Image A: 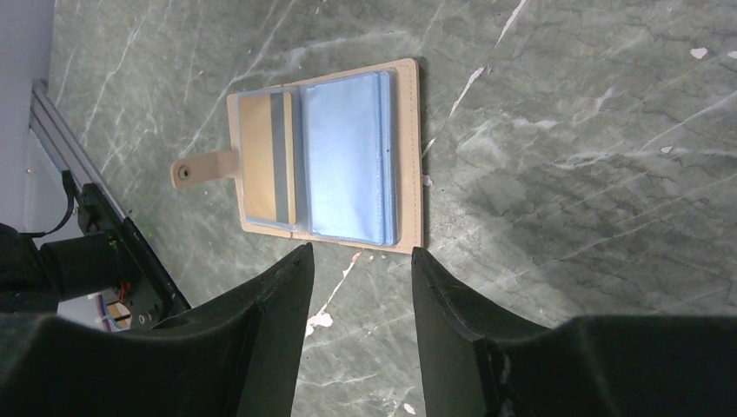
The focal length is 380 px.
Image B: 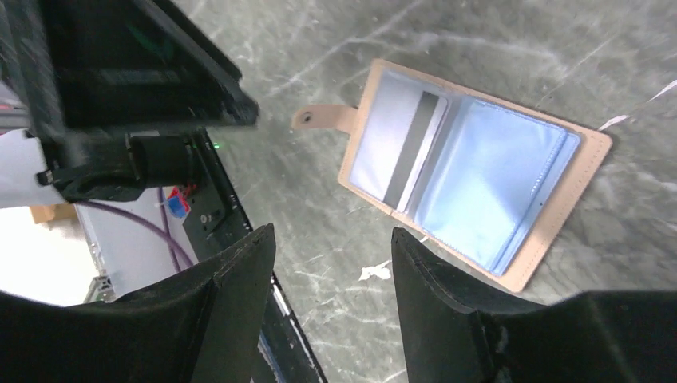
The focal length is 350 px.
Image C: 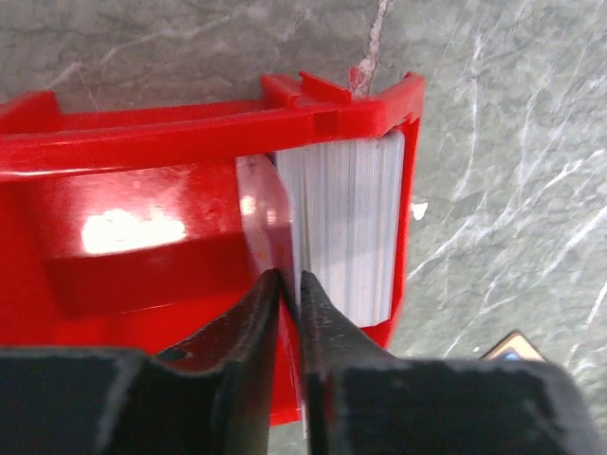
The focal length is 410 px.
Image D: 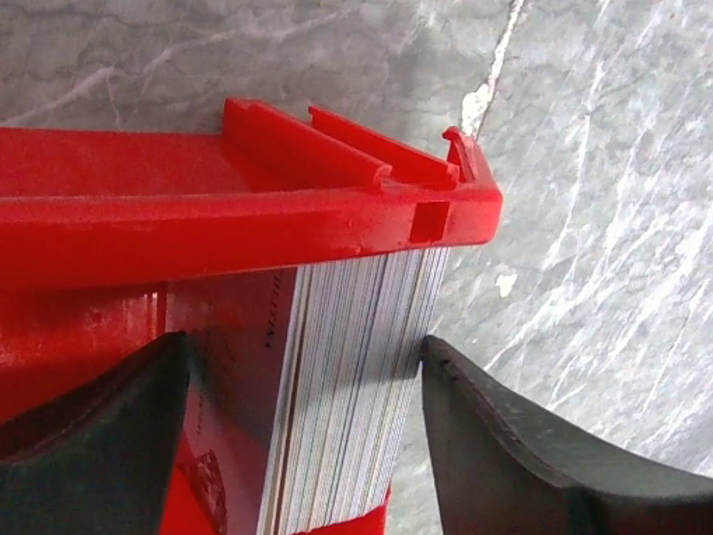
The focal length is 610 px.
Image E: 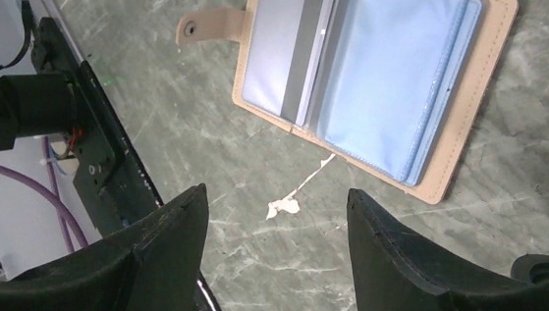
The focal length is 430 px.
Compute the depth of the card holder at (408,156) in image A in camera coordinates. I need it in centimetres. 20.3
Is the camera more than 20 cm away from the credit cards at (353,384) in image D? nope
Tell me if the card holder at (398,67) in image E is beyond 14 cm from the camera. yep
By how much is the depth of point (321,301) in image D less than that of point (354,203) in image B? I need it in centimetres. 17.6
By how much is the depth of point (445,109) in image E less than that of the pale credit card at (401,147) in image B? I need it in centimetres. 4.9
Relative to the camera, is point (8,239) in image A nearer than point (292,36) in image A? nope
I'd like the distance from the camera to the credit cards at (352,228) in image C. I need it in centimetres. 14.5
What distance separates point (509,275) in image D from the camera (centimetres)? 25.0
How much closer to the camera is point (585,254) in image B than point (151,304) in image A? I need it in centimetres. 19.4
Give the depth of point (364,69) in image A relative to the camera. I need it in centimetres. 21.2
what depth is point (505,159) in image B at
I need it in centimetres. 20.6
